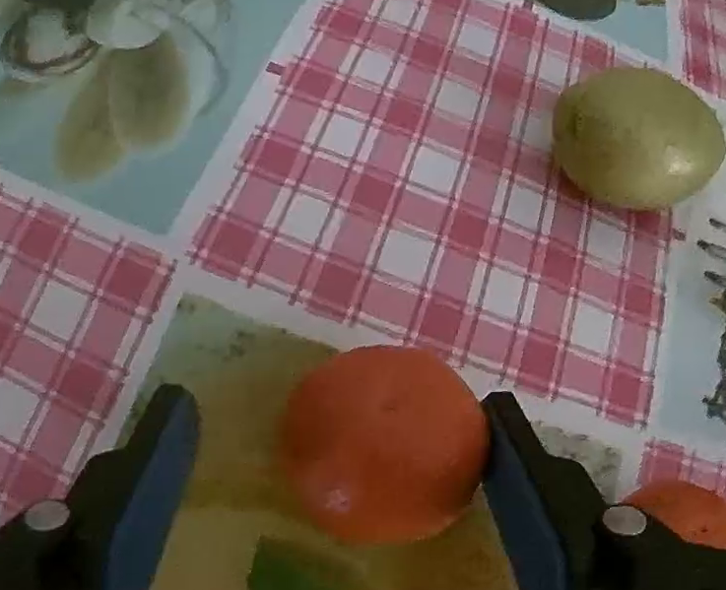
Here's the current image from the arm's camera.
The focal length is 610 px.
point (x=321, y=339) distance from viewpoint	5.4 in
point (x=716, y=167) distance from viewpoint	5.7 in
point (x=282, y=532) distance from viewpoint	4.8 in
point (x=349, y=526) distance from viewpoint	4.2 in
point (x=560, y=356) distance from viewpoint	5.8 in
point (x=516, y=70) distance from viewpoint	6.9 in
